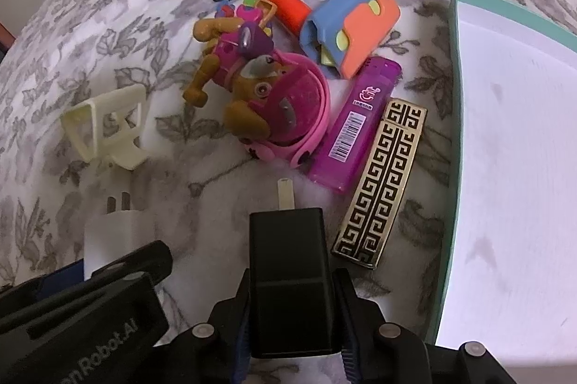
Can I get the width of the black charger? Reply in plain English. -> The breadth of the black charger is about 2.8cm.
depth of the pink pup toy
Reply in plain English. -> In camera coordinates, the pink pup toy has a depth of 11.2cm.
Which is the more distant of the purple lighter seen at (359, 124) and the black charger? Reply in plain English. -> For the purple lighter seen at (359, 124) versus the black charger, the deeper object is the purple lighter.
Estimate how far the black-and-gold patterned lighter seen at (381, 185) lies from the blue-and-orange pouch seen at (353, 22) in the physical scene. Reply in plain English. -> Going straight from the blue-and-orange pouch to the black-and-gold patterned lighter seen at (381, 185) covers 8.8cm.
